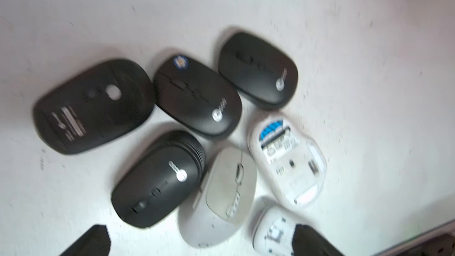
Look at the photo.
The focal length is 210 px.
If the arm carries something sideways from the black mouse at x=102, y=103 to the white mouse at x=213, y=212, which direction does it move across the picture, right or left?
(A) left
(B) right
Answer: B
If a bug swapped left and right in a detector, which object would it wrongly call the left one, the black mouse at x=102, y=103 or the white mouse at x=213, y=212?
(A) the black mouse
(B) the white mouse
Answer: B
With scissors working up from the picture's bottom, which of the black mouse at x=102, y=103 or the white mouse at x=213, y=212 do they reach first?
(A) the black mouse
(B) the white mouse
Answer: B
